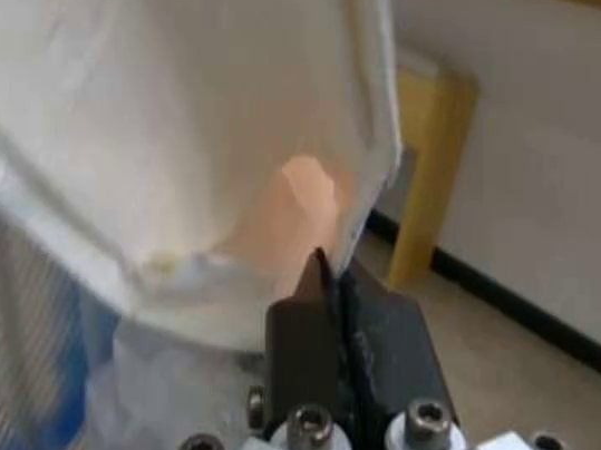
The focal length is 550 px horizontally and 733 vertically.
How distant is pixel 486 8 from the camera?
1.459 metres

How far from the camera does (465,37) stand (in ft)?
4.914

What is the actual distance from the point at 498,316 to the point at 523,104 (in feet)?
1.346

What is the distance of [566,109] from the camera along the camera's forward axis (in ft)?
4.441

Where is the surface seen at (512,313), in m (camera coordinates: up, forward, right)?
(-0.176, 1.428, 0.553)

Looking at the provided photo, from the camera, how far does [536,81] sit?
1.394 metres

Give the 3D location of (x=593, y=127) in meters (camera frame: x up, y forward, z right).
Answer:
(0.170, 1.319, 0.690)

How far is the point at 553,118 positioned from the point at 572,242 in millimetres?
233

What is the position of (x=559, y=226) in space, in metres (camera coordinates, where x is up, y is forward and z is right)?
(-0.005, 1.372, 0.641)

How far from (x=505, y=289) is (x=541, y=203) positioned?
190 mm

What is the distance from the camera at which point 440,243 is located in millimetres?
1562

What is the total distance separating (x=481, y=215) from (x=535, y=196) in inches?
5.65

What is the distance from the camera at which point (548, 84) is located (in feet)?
4.521

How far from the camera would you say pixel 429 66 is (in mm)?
1293

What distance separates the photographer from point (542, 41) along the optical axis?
4.532ft

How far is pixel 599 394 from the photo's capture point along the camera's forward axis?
4.010 feet
